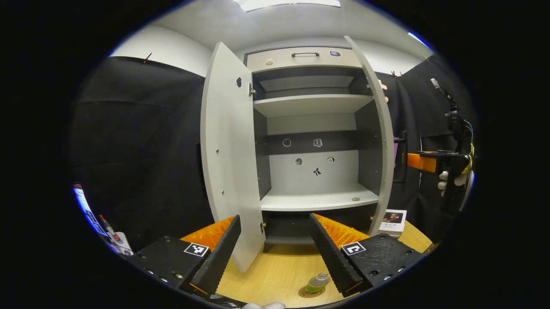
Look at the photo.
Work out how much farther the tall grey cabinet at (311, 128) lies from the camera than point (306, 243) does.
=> Roughly 22.3cm
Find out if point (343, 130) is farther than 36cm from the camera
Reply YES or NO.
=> YES
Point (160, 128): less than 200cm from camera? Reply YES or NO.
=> YES
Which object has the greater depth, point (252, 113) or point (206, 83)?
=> Point (252, 113)
